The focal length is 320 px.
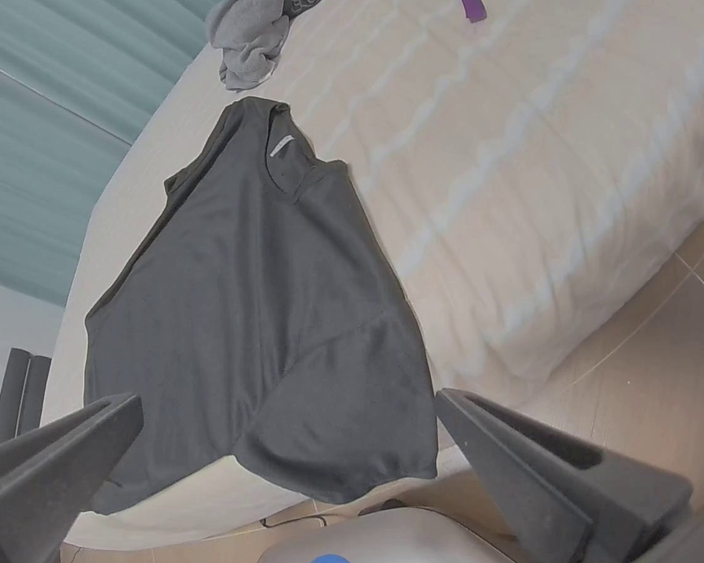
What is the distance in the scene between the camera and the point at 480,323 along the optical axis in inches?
7.29

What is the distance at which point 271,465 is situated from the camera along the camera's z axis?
0.231 meters

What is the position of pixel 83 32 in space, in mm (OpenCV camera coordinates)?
(-1212, -1161, 883)

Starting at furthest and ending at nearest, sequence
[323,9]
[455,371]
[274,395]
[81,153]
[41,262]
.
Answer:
1. [41,262]
2. [81,153]
3. [323,9]
4. [274,395]
5. [455,371]

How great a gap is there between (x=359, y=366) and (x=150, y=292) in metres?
0.367

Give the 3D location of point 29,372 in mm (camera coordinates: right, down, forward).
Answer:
(-2168, 734, 1513)

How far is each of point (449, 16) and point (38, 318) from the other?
2953mm

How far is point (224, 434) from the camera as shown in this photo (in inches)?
9.46

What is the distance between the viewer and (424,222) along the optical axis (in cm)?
20.7

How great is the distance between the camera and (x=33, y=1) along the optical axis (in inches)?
25.16

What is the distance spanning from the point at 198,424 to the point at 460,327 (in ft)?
0.768

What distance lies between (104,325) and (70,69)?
150.5 centimetres

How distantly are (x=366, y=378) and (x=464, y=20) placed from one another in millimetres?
305

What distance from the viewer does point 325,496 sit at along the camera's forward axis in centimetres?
24.0

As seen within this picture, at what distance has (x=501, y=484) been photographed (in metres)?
0.070

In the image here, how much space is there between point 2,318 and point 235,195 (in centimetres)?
263.1

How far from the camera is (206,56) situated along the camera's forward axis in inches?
33.53

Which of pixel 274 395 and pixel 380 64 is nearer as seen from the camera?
pixel 274 395

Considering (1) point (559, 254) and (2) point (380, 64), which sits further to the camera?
(2) point (380, 64)

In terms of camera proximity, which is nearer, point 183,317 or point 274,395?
point 274,395

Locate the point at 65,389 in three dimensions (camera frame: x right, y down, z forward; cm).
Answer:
(-66.6, 29.1, 57.1)

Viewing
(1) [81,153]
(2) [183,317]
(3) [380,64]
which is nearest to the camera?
(3) [380,64]

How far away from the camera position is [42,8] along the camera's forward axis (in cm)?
68.7
